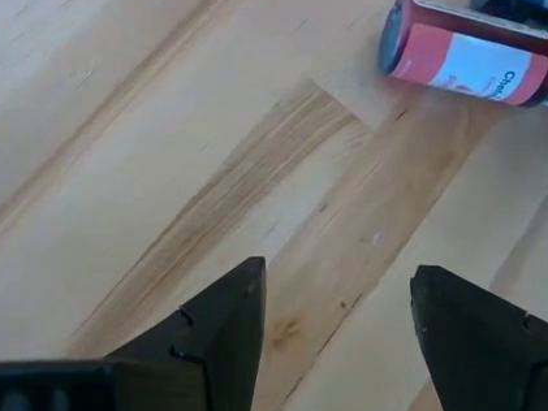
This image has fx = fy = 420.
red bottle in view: yes
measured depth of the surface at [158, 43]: 7.5 inches
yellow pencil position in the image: yellow pencil not visible
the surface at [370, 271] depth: 7.3 inches
